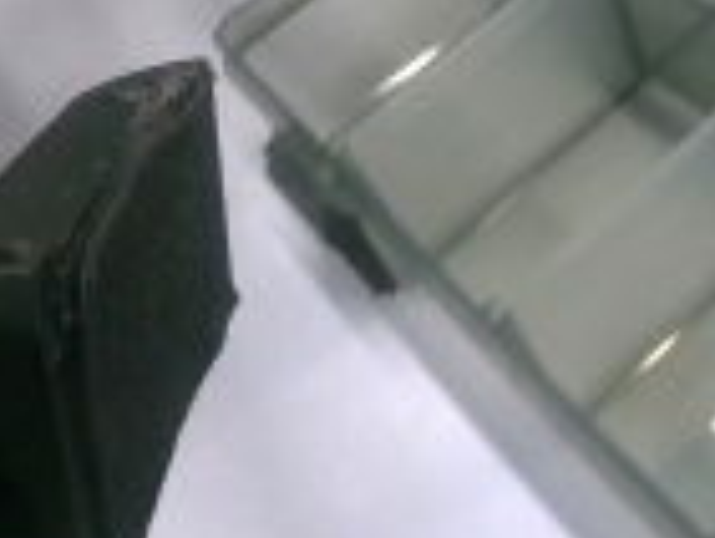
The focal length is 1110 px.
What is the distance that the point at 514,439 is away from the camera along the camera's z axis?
0.197 meters

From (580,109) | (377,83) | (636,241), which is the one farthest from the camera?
(377,83)

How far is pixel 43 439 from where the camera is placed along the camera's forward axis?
0.076 meters

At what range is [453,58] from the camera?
0.195 m

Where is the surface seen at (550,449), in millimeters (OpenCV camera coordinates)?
(34, 31, 194)

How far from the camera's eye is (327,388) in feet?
0.723

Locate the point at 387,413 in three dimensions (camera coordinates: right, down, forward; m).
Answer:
(0.006, 0.027, 0.212)

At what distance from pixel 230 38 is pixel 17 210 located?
0.490 ft

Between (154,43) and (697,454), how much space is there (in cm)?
19.0

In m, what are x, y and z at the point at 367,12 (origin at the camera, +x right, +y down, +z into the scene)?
(0.003, -0.055, 0.236)

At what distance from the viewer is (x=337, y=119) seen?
0.809ft

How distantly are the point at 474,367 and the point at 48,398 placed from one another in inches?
5.57

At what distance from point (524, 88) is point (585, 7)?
0.019m

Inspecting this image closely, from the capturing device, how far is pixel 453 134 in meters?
0.206

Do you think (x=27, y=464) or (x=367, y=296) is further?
(x=367, y=296)

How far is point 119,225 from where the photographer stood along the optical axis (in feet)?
0.262

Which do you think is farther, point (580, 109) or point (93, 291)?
point (580, 109)

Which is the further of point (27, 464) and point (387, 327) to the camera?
point (387, 327)

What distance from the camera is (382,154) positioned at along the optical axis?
199mm

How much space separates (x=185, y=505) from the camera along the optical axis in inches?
8.70

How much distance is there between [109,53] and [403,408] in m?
0.153

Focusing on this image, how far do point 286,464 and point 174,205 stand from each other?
13.1 cm

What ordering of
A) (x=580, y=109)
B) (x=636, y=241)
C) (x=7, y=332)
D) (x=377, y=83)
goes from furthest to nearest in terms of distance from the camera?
(x=377, y=83)
(x=580, y=109)
(x=636, y=241)
(x=7, y=332)
